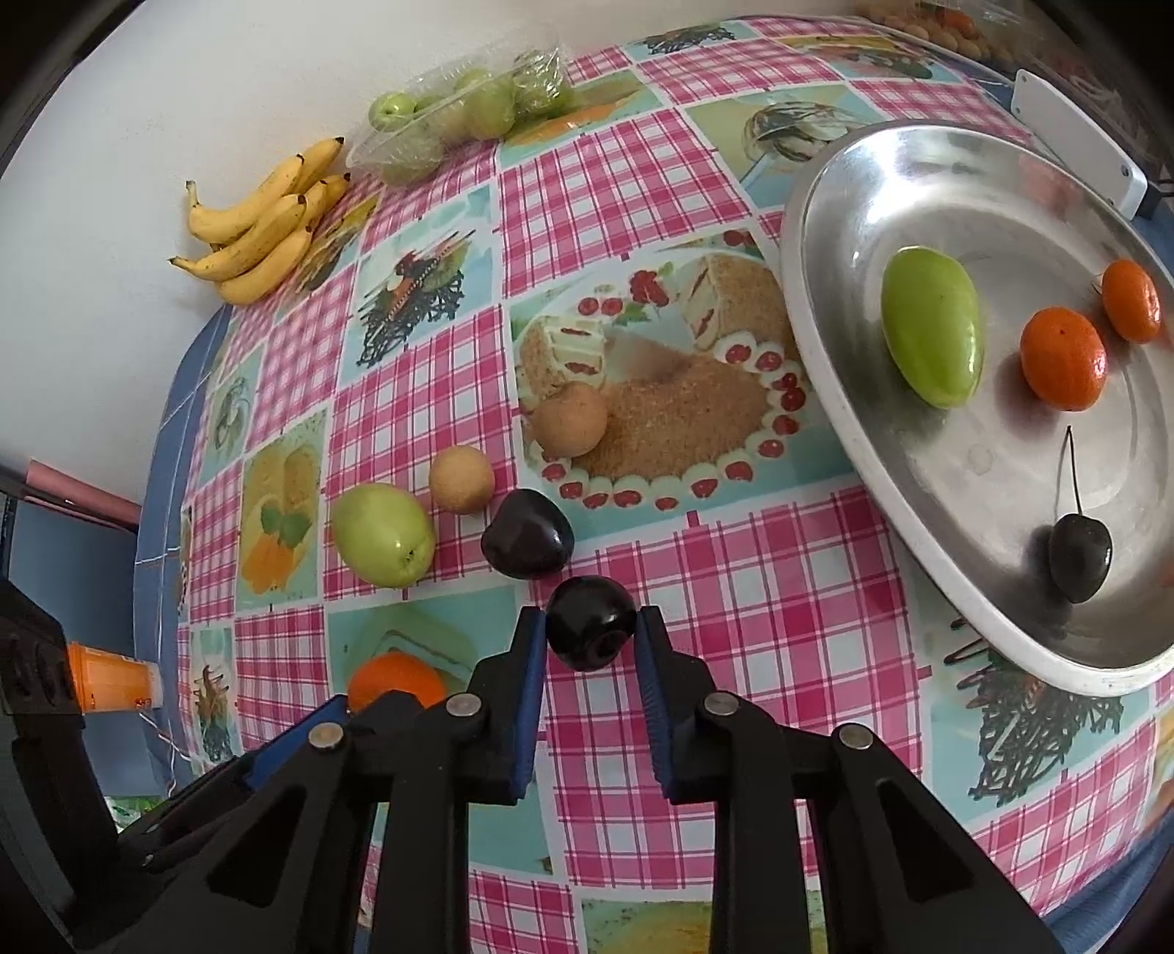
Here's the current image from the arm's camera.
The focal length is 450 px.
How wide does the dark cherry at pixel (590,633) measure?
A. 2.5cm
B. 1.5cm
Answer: A.
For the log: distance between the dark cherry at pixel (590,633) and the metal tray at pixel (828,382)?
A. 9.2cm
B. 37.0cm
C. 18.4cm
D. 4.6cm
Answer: A.
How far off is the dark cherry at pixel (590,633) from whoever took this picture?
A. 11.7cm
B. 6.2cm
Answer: A.
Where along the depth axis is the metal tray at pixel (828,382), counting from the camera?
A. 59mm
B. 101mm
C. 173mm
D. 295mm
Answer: B.
